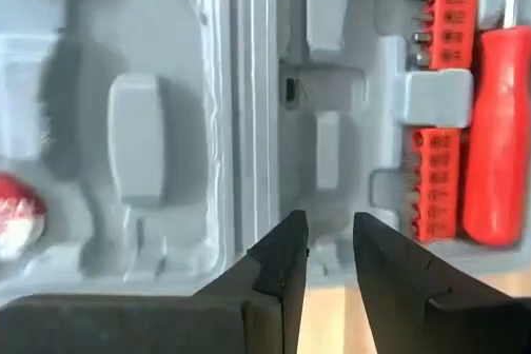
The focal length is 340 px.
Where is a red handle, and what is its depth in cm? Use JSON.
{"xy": [503, 106], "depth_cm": 13.4}
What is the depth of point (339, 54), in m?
0.13
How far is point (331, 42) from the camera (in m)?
0.13
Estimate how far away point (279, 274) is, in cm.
6.6
